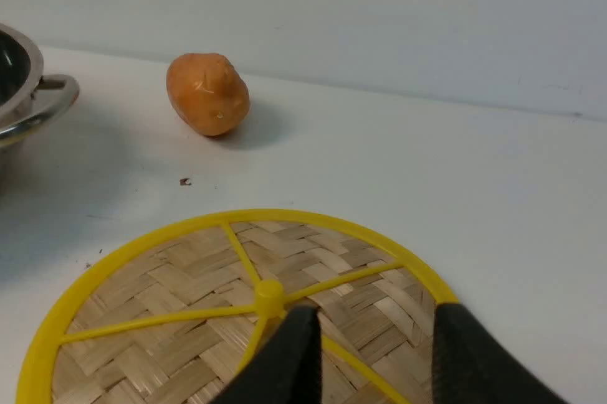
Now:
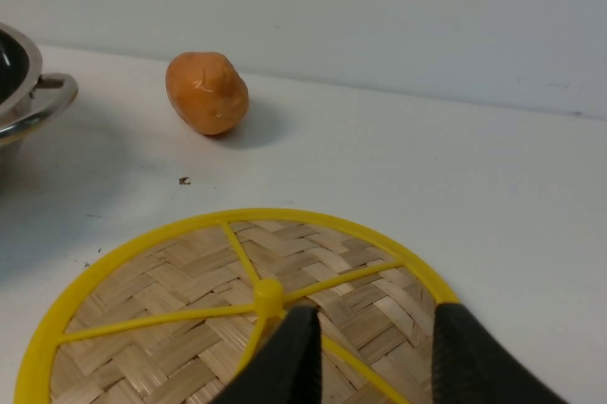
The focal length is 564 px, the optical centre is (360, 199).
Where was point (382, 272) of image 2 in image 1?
[382, 273]
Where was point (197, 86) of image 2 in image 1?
[198, 87]
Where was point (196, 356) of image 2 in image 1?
[197, 356]
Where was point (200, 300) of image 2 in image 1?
[201, 301]
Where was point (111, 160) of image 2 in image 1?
[112, 161]
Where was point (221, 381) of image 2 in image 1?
[222, 381]
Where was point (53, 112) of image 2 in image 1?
[54, 114]
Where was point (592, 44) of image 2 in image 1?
[592, 45]
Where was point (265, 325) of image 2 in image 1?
[266, 326]
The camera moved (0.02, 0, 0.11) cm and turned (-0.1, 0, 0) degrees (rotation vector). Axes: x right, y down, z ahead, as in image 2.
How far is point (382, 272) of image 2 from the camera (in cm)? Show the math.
Same point in image 1: (382, 273)
Lens distortion: small
Without the rotation = (382, 273) rotated by (0.1, 0, 0) degrees = (382, 272)
Disparity in x = 382 - 382 = 0 px, too small to triangulate
Depth by eye ≈ 32.8 cm
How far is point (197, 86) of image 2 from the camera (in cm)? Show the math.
Same point in image 1: (198, 87)
Lens distortion: small
Without the rotation = (198, 87) rotated by (0.1, 0, 0) degrees = (198, 86)
Disparity in x = 198 - 197 = 1 px, too small to triangulate
Depth by eye ≈ 44.3 cm
